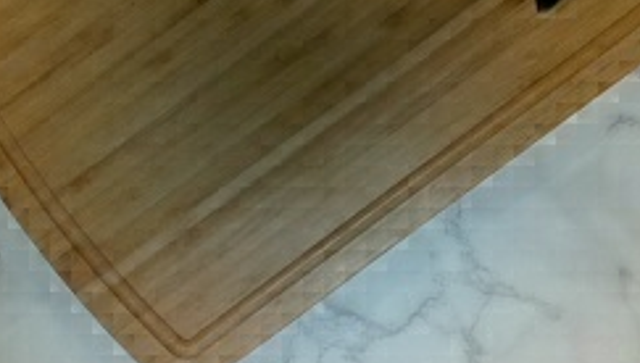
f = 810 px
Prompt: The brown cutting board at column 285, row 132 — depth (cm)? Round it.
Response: 43 cm

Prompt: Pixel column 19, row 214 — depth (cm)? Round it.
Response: 43 cm

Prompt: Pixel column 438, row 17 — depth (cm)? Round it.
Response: 43 cm

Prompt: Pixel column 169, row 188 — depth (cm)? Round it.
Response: 43 cm

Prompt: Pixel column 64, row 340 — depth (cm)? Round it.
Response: 44 cm

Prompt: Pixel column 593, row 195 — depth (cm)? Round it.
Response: 44 cm

